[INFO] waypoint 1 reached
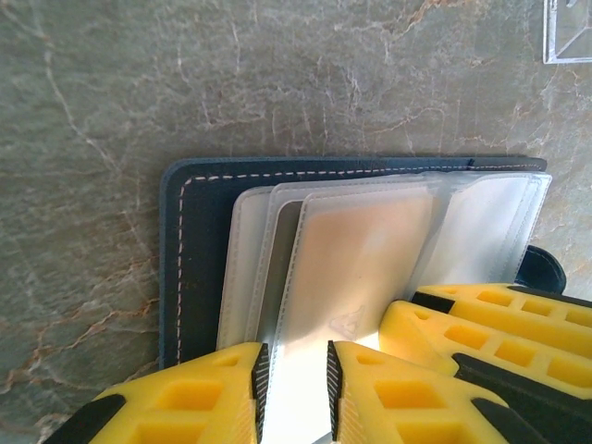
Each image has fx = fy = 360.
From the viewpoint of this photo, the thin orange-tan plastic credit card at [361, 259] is 101 mm away.
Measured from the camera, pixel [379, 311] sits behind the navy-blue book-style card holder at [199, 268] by 43 mm.
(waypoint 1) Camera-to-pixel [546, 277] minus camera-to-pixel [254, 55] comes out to 91 mm.
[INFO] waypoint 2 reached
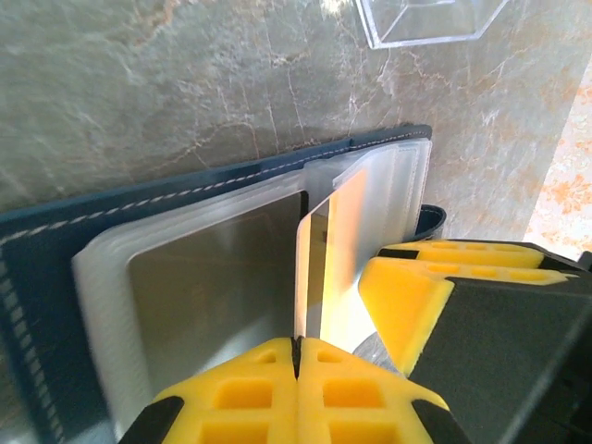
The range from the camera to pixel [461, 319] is 107 mm.
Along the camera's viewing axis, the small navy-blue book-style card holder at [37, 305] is 65 mm out.
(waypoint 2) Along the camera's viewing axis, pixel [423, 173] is 151 mm out.
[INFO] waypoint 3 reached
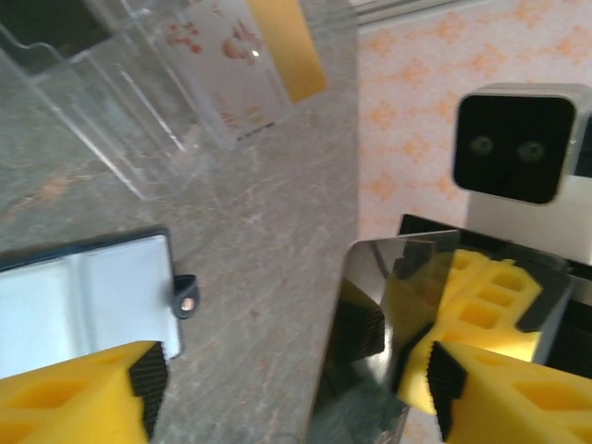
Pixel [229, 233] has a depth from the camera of 353 mm.
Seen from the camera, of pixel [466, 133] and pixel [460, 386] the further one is pixel [466, 133].
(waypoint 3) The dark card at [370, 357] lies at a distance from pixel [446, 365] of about 17 mm.
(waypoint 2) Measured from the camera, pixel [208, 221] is 88 mm away.
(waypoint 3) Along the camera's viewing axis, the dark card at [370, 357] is 89 mm out.
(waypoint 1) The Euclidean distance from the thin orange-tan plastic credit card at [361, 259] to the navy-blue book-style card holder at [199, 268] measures 46 mm.
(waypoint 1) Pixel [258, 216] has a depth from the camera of 77 mm.
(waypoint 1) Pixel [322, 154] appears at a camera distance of 89 mm.
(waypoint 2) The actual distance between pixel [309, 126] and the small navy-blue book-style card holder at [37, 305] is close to 80 mm.
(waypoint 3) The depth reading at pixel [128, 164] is 252 mm.
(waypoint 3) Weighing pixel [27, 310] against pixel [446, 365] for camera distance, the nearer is pixel [446, 365].
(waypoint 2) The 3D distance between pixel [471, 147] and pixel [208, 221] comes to 195 mm.
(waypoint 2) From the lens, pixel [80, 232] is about 67 mm away.
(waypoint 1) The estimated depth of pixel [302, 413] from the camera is 115 mm.
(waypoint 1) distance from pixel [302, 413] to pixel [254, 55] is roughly 104 mm
